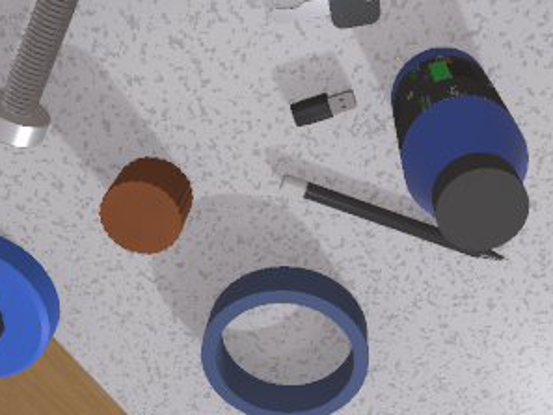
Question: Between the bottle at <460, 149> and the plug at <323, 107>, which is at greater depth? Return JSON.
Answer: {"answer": "plug"}

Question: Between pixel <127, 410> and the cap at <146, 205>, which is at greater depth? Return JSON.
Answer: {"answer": "pixel <127, 410>"}

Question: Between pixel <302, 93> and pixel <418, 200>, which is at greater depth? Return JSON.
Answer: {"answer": "pixel <302, 93>"}

